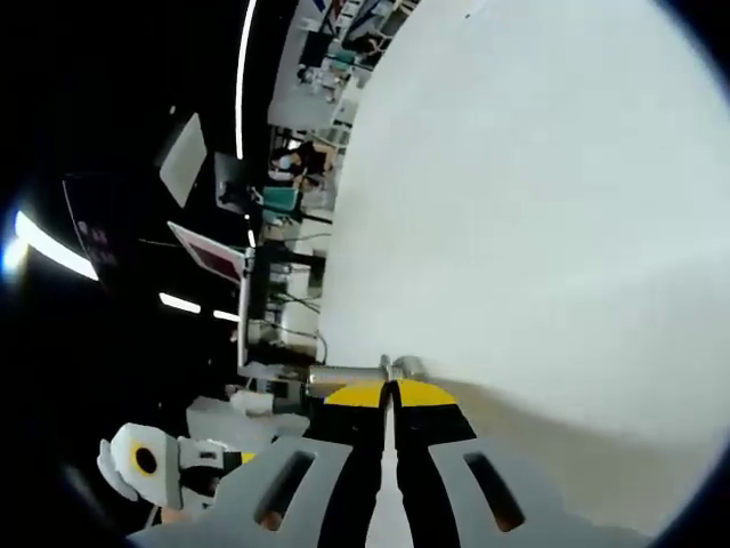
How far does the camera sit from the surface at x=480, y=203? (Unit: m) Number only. 0.12
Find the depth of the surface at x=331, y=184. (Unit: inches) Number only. 82
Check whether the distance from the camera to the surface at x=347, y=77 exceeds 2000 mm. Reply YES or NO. YES
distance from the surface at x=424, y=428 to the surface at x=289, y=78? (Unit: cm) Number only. 602
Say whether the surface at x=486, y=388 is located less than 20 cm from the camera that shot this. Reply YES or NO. YES
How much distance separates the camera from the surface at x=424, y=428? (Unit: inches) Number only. 3
